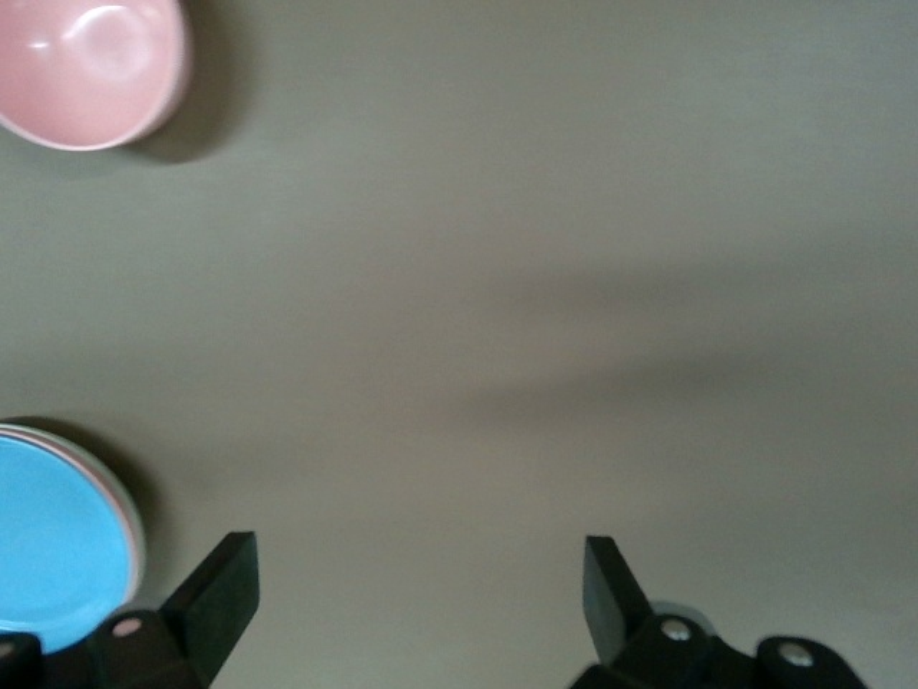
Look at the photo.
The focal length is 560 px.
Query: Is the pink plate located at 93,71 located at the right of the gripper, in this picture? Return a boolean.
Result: false
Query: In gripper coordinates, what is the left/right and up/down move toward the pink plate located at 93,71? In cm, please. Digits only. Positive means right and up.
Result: [-22.9, 21.6]
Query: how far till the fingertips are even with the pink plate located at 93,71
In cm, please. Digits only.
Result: 22.5
